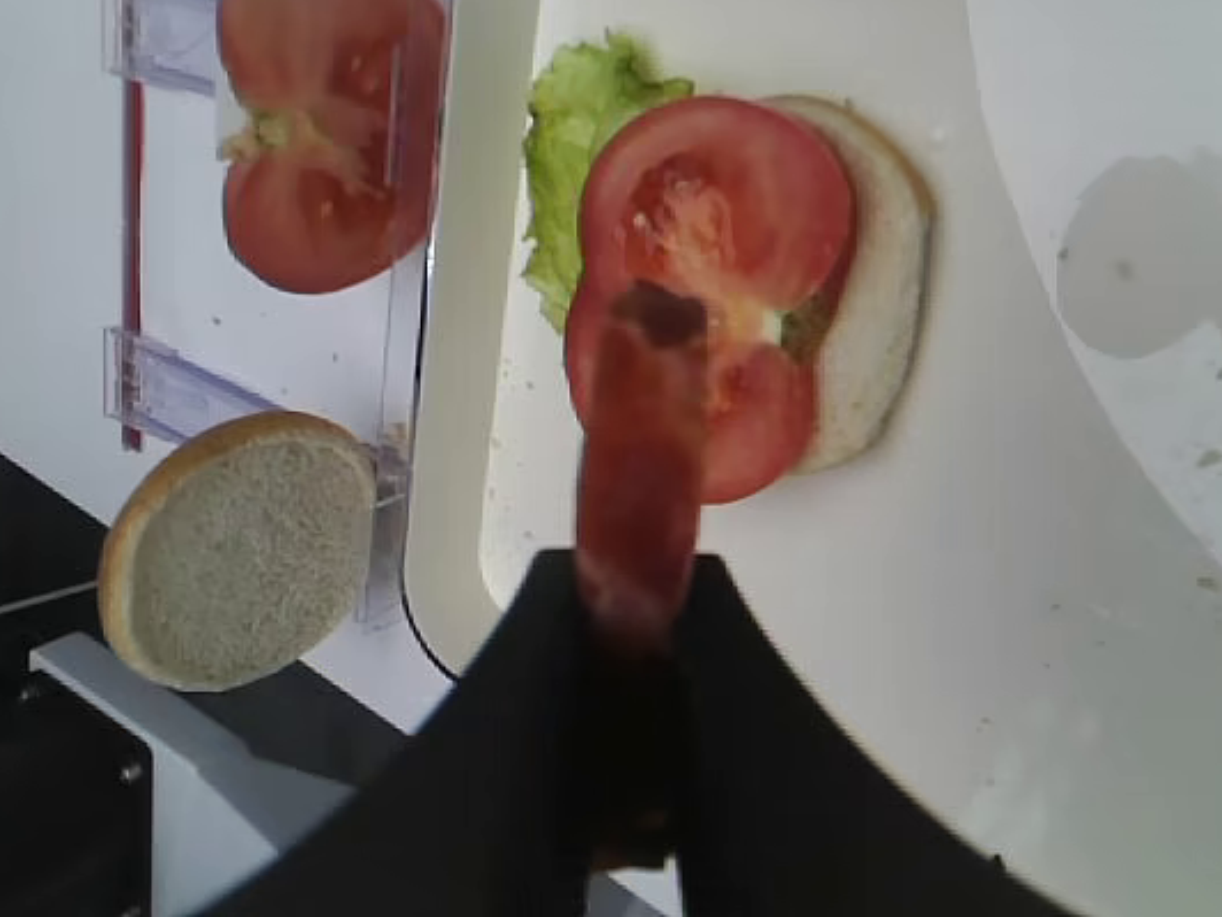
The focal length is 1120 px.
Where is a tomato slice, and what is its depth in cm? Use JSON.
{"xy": [329, 31], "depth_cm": 29.3}
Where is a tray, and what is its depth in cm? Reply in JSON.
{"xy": [1073, 605], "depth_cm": 24.5}
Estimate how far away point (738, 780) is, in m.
0.08
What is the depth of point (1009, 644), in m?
0.26
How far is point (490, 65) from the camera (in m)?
0.30
